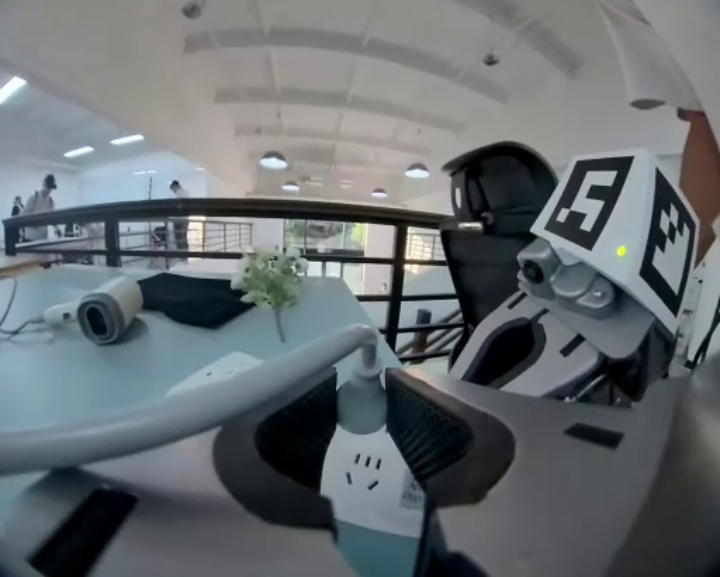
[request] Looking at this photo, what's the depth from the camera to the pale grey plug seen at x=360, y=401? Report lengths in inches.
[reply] approx. 3.7 in
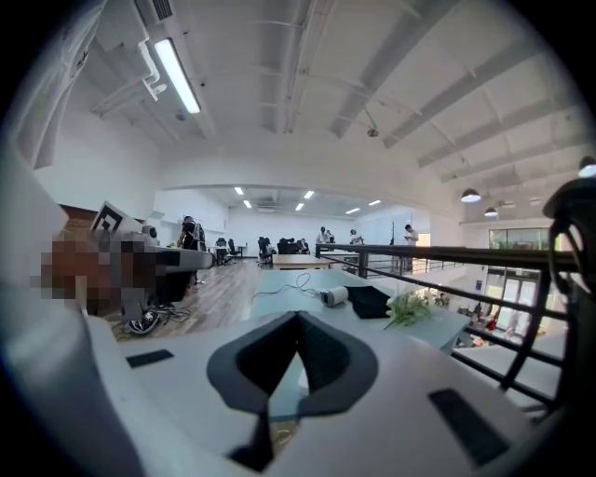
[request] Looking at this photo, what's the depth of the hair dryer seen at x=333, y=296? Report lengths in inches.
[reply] approx. 22.0 in
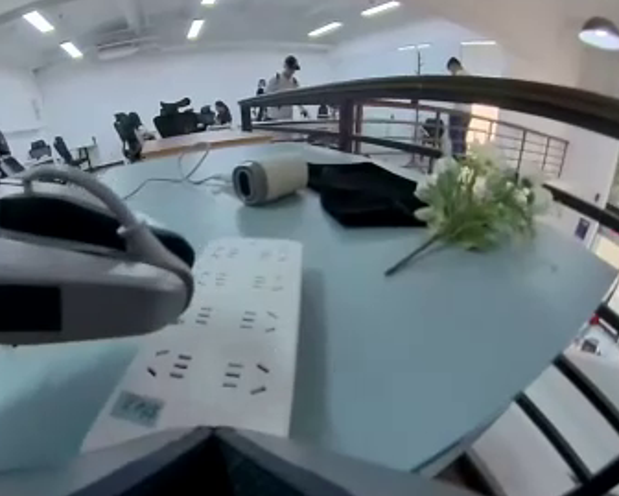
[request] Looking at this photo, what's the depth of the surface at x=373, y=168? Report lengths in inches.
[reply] approx. 26.0 in
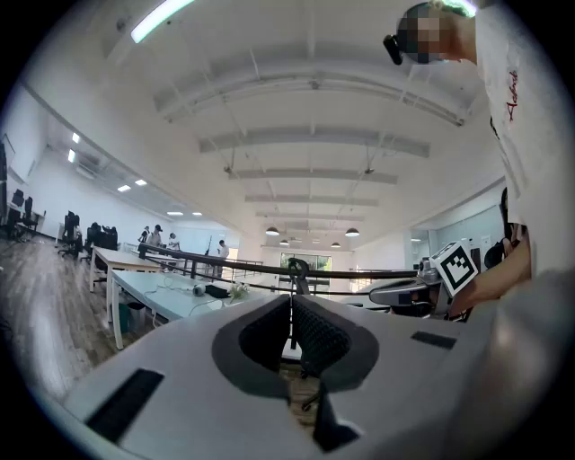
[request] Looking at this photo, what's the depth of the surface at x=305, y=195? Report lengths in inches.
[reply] approx. 205.6 in
